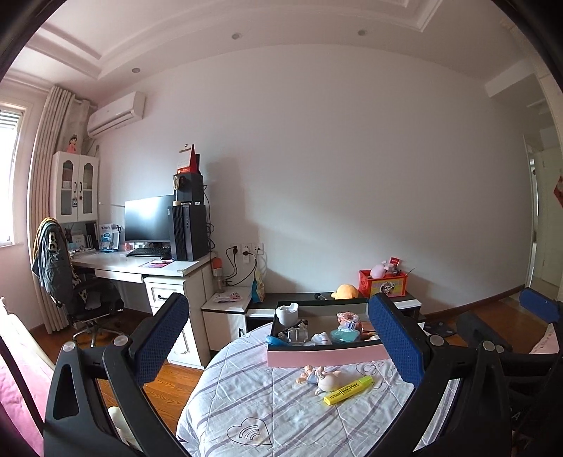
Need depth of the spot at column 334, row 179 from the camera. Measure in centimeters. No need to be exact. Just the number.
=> 154
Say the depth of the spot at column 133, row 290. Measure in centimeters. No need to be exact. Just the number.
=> 182
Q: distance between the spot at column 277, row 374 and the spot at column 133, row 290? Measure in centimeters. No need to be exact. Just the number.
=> 209
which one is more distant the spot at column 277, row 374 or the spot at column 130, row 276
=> spot at column 130, row 276
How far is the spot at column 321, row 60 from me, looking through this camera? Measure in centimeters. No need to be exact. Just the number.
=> 146
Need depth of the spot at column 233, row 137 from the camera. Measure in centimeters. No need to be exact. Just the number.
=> 158
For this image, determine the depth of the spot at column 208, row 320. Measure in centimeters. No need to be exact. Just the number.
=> 130
